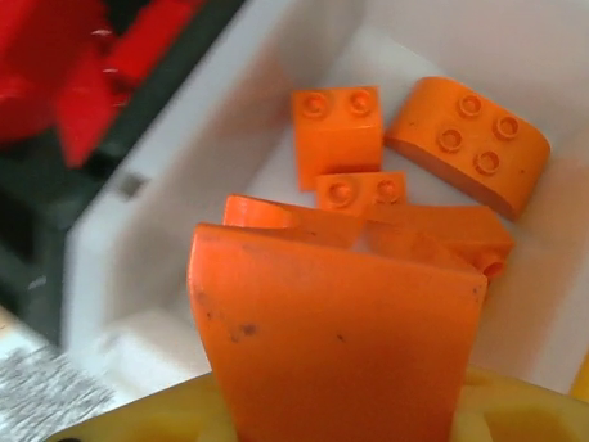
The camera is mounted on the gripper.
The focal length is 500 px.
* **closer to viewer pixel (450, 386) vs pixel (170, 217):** pixel (450, 386)
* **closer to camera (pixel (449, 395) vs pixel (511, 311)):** pixel (449, 395)
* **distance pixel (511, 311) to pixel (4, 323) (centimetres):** 18
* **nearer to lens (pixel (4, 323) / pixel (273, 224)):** pixel (273, 224)
